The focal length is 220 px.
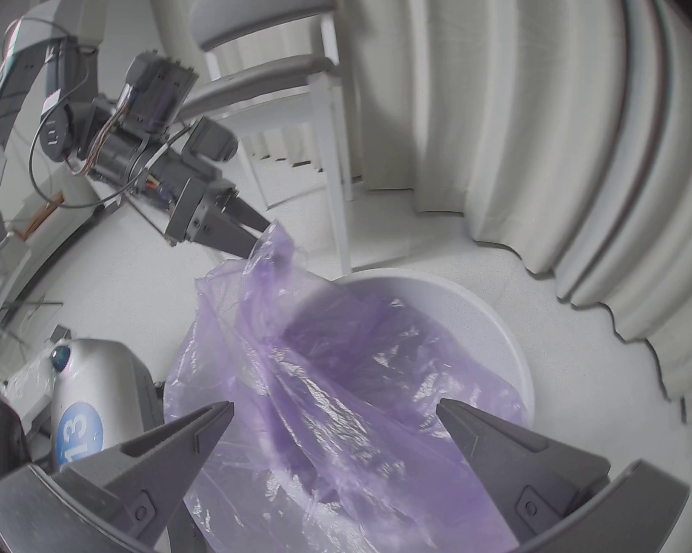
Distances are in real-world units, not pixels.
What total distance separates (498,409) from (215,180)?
31.5 centimetres

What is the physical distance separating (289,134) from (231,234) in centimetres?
110.3

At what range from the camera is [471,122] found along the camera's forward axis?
1.518 feet

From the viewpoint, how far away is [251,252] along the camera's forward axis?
0.501ft

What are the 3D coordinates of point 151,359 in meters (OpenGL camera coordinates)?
(-0.511, -0.209, -0.424)

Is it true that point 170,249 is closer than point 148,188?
No

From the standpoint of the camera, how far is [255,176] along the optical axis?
0.736 meters

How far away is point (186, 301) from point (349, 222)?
55.8 centimetres

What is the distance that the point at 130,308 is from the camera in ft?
1.833

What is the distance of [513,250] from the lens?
0.559 m

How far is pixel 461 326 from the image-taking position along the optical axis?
0.683ft

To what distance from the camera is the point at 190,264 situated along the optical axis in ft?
2.171

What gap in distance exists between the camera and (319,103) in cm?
27.6

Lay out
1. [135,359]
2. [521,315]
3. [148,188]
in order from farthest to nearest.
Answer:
[521,315] → [135,359] → [148,188]

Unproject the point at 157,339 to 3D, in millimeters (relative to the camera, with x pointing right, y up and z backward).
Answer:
(-517, -164, -465)

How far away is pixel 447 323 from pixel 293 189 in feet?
2.901

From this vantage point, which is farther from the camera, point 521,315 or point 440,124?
point 440,124

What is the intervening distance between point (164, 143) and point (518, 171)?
24.41 inches

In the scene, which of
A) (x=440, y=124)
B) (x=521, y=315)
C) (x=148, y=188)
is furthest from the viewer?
(x=440, y=124)

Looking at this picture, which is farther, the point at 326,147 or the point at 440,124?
the point at 440,124

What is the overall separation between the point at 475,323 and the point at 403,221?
0.537 metres

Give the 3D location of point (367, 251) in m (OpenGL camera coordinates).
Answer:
(0.057, 0.068, -0.602)

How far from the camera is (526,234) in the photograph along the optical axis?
1.556 ft
